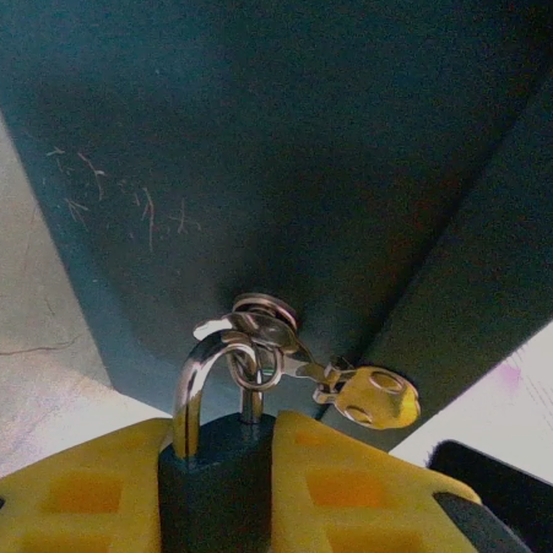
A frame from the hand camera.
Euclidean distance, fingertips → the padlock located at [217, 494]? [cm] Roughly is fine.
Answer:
2 cm
